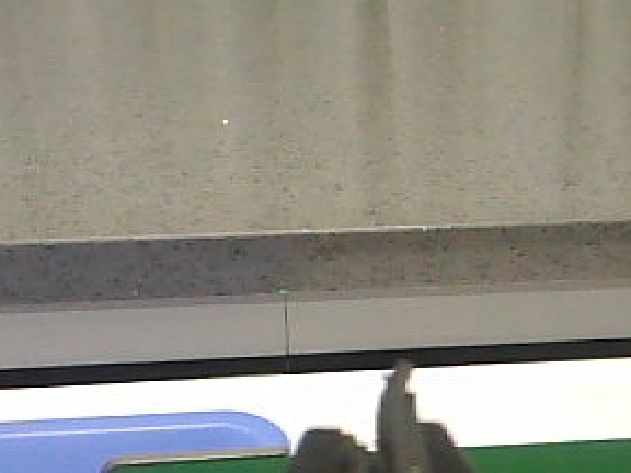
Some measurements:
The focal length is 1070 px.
measured depth of the point at x=246, y=408: 24.1 inches
3D distance between the point at x=373, y=395 and the point at x=312, y=224: 4.1 inches
the point at x=29, y=390 z distance from camera: 25.1 inches
d_depth(the point at x=191, y=141, the point at x=128, y=320): 4.6 inches
